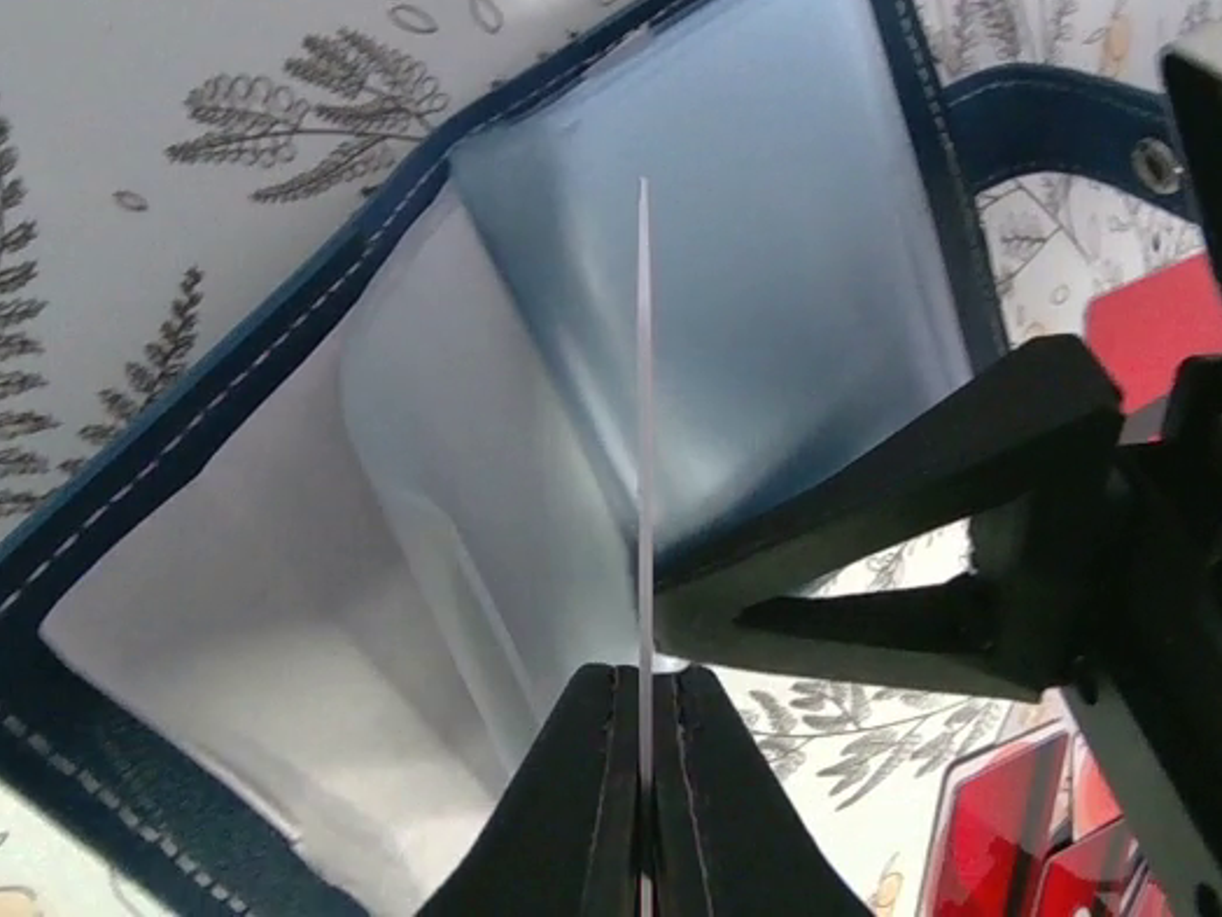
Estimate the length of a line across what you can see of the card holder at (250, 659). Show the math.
True size: about 16.7 cm
Edges: (78, 834), (930, 61)
Size in the image = sqrt((930 - 78)^2 + (834 - 61)^2) = 1150 px
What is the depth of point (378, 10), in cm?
12.0
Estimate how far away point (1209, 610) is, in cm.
13.9
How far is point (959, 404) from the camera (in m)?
0.16
